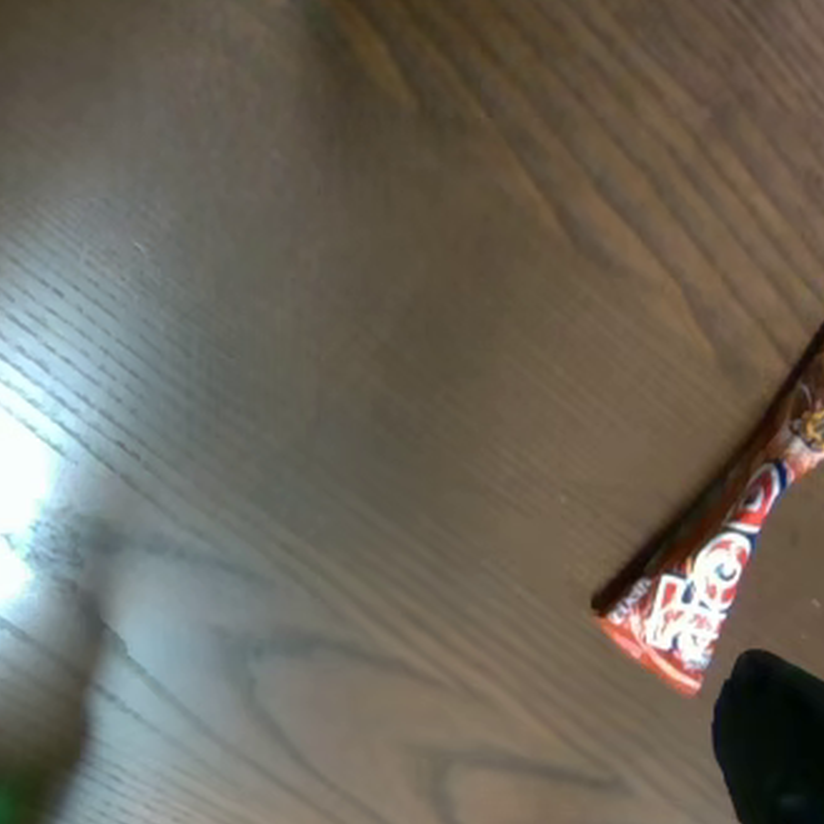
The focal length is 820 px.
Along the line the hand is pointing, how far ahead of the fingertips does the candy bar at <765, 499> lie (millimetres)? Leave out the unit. 213
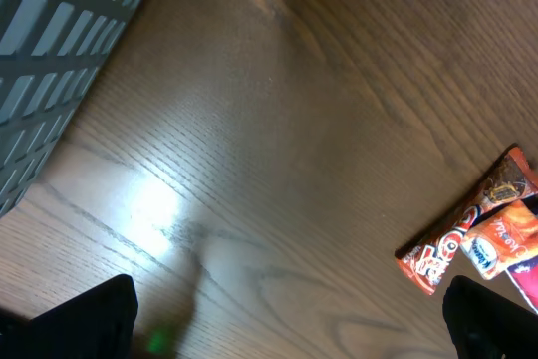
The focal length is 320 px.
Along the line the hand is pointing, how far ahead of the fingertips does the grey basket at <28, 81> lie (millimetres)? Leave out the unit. 80
